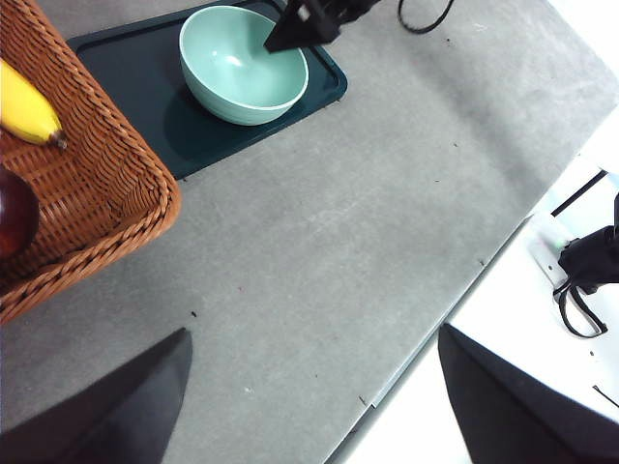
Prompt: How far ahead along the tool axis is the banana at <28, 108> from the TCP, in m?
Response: 0.221m forward.

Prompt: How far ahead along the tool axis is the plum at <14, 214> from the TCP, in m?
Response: 0.157m forward.

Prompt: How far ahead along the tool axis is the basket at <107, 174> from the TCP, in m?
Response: 0.229m forward.

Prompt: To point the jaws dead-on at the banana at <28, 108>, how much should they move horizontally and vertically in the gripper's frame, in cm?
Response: Shift 20.7cm to the left and 4.4cm up.

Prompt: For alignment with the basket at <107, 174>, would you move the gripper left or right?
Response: Left, no doubt.

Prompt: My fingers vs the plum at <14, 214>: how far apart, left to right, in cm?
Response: Estimate: 19.0cm to the left.

